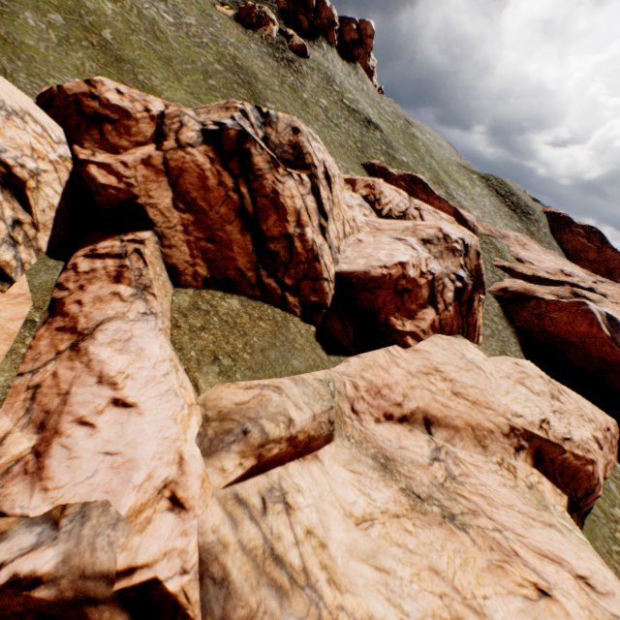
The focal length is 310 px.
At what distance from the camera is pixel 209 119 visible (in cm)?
1672

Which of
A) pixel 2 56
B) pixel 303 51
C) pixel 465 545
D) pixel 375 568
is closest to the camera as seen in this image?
pixel 375 568

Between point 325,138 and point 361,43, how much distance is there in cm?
3850

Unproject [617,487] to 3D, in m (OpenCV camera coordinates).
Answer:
(22.15, 12.80, 22.33)

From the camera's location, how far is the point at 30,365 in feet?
33.7

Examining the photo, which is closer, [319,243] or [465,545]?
[465,545]

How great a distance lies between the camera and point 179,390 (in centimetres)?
1079

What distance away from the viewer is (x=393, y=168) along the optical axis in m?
44.4

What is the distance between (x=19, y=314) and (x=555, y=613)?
762 inches

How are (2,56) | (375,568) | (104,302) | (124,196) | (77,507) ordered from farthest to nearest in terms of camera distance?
(2,56), (124,196), (104,302), (375,568), (77,507)

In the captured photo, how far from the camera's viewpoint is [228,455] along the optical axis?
9.66 m

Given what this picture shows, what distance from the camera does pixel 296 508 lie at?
9.97m

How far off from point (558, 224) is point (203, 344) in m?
79.4

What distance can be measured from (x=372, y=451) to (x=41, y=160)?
18.2m

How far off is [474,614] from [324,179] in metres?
20.6

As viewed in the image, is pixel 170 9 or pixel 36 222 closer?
pixel 36 222

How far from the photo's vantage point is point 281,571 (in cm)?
820

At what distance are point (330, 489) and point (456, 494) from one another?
5.38m

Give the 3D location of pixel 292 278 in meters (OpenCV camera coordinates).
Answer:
(-1.01, -1.77, 17.44)

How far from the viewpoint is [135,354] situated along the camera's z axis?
11281 millimetres

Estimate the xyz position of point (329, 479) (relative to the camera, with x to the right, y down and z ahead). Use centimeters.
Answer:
(75, 637, 1169)

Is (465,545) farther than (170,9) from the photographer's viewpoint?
No

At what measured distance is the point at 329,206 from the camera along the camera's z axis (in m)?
21.0
